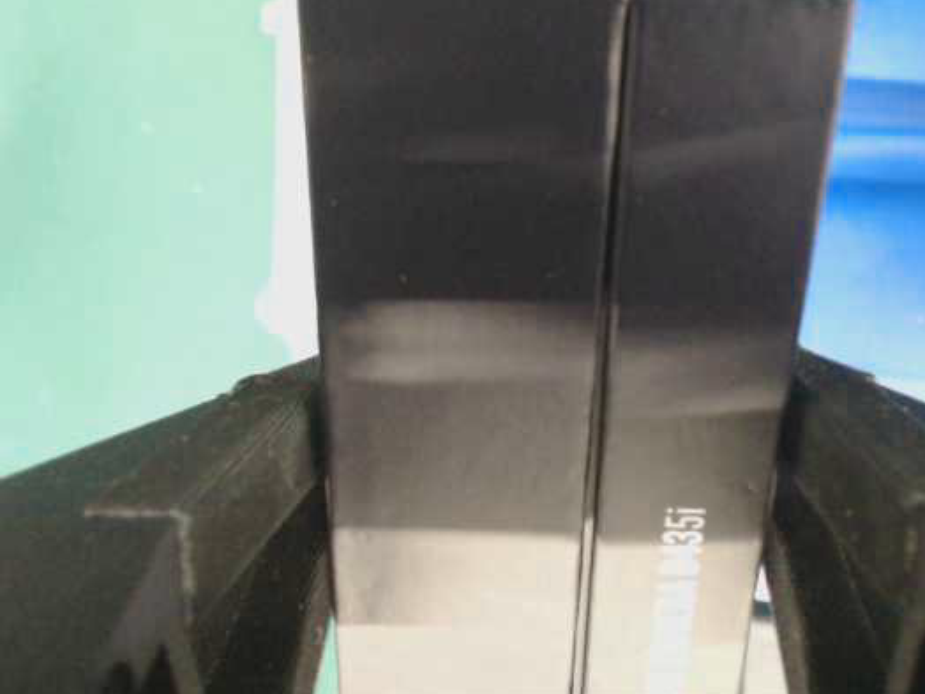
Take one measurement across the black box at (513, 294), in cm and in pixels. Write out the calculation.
Actual size ≈ 4.8 cm
Edge pixels: (318, 294), (804, 294)
Size in the image = 804 - 318 = 486 px
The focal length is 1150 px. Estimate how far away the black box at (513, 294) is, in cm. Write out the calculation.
Depth = focal length × actual size / size in the image = 1150 × 4.8 / 486 = 11.4 cm
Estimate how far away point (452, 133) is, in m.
0.104
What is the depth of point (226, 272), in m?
0.487
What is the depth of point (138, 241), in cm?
49.2
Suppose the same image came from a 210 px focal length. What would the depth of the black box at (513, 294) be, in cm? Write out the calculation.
Depth = focal length × actual size / size in the image = 210 × 4.8 / 486 = 2.1 cm
